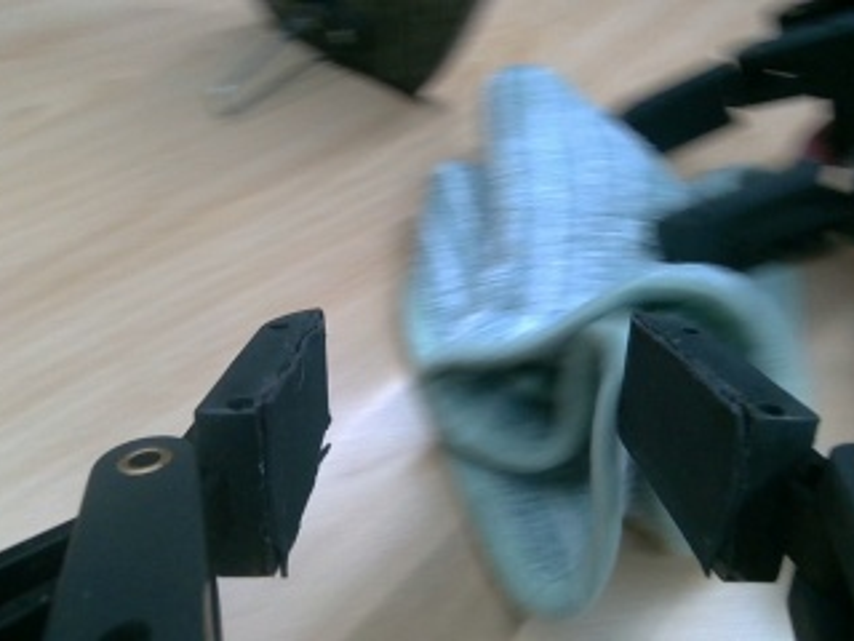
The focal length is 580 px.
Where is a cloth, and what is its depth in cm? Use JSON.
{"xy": [537, 268], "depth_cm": 15.6}
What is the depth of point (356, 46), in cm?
27.1
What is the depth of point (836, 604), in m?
0.061
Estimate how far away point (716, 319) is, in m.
0.122
